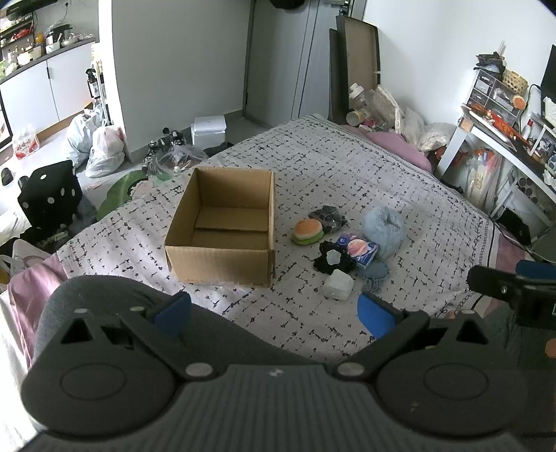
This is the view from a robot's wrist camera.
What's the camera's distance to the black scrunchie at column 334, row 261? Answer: 421 mm.
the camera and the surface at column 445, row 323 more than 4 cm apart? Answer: Yes.
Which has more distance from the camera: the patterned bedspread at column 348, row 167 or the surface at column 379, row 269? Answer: The patterned bedspread at column 348, row 167.
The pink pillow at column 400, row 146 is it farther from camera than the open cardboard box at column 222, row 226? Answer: Yes.
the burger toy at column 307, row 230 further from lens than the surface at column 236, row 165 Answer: No.
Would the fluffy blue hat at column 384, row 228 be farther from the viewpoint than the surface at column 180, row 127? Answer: No.
